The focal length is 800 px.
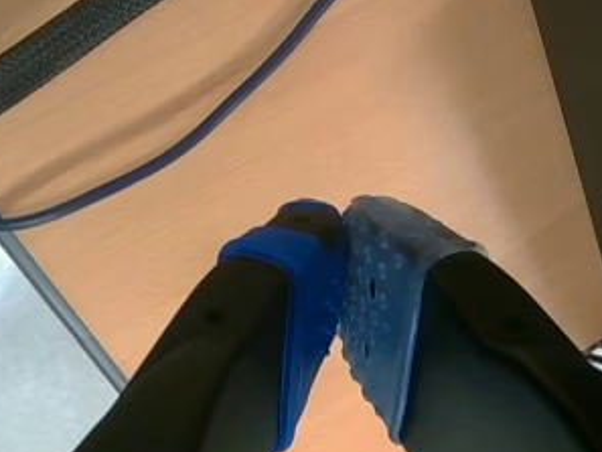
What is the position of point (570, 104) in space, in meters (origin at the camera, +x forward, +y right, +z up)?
(0.337, 0.113, 0.051)

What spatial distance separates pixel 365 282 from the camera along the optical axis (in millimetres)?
122

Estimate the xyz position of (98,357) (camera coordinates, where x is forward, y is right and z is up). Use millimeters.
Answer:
(346, -88, -57)

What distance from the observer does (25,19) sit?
27.1 centimetres

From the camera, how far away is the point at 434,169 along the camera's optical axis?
34.7cm

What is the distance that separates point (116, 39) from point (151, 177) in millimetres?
57

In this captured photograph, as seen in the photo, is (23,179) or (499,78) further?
(499,78)

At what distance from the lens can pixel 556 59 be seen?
0.327 metres

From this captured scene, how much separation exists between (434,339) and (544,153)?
0.278 metres

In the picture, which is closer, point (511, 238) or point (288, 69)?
point (288, 69)

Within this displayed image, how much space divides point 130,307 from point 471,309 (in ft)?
0.856

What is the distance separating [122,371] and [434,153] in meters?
0.166

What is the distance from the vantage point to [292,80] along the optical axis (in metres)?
0.309

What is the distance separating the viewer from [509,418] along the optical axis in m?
0.085

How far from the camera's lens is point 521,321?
0.093 m

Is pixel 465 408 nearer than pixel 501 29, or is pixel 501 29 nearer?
pixel 465 408

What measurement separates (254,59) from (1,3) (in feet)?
0.303

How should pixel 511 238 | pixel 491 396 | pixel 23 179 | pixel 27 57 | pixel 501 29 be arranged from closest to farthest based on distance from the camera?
pixel 491 396 → pixel 27 57 → pixel 23 179 → pixel 501 29 → pixel 511 238

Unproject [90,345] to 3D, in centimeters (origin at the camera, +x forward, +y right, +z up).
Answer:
(34.2, -9.1, -5.2)

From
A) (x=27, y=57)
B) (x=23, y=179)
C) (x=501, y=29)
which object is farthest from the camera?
(x=501, y=29)

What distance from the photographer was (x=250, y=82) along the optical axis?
0.298m

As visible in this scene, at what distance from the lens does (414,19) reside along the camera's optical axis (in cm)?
31.1

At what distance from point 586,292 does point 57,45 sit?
28.6 centimetres
